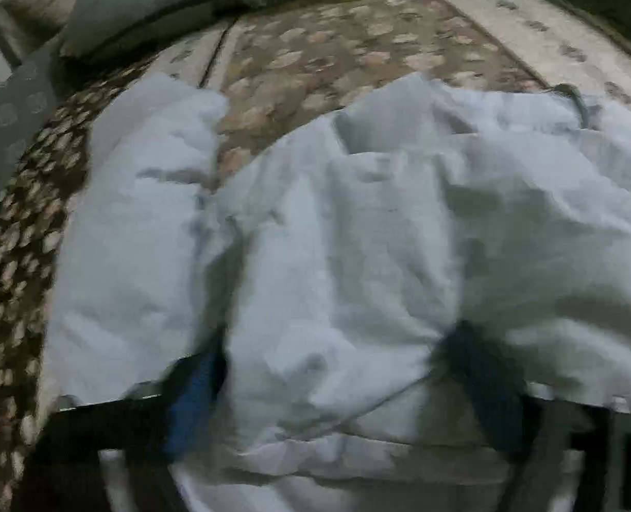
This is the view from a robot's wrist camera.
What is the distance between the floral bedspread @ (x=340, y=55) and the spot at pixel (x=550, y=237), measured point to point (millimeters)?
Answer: That's roughly 349 mm.
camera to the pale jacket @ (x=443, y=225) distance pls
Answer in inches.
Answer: It's 4.5 in away.
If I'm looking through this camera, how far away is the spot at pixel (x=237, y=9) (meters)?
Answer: The spot at pixel (x=237, y=9) sits about 0.581 m away.
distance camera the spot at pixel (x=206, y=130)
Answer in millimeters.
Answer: The spot at pixel (x=206, y=130) sits about 225 mm away.
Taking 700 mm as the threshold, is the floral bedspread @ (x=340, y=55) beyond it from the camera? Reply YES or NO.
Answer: NO
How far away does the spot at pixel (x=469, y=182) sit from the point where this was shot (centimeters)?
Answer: Roughly 11.2 cm.
